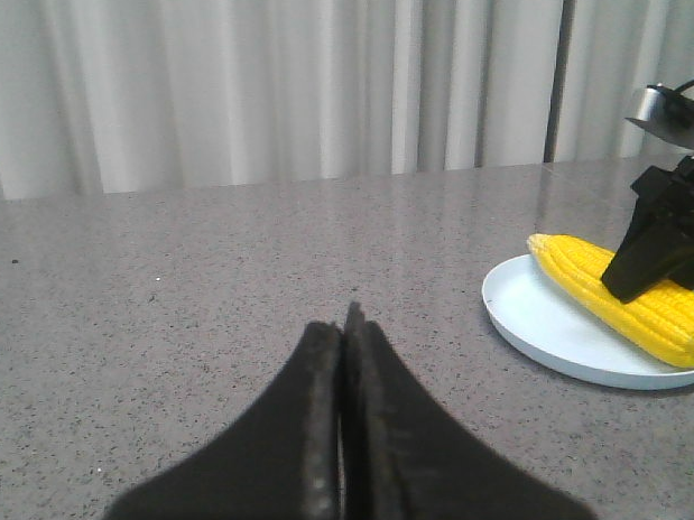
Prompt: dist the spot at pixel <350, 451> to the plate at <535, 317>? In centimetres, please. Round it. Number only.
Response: 39

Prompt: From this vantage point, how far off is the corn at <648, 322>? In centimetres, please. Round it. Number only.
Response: 39

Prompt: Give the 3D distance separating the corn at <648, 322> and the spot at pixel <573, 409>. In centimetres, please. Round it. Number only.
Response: 9

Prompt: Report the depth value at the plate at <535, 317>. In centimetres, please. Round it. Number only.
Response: 45

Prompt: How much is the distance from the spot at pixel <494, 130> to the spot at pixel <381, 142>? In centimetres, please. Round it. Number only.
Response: 18

